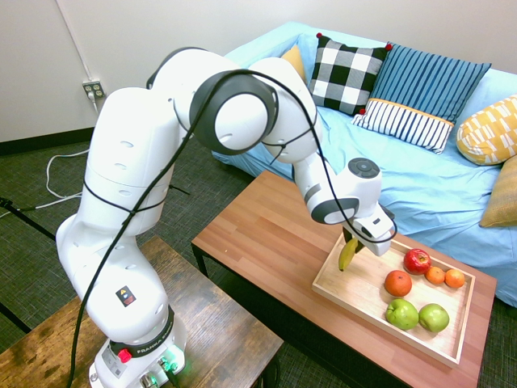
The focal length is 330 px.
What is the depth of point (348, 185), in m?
0.714
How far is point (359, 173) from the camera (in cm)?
70.7
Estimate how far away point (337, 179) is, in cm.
73.1
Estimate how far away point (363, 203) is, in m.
0.751
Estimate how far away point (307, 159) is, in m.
0.566
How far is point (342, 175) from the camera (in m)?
0.728
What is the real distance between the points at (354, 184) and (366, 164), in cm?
5.6
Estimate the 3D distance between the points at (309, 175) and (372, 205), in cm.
16.8
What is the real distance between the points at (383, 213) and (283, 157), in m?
0.375
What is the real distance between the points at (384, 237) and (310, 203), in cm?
21.4
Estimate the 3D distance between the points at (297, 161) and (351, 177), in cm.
20.0
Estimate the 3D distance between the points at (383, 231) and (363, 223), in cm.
5.0
